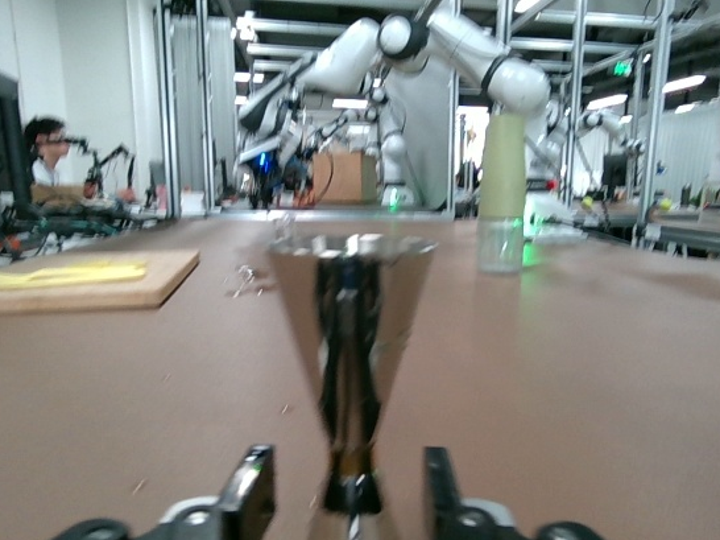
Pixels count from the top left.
Which horizontal and vertical shift centers the end effector on the small silver jigger? Use mm. A rough figure will do. Return JSON. Count left and up as positive.

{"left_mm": -3, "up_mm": 63}

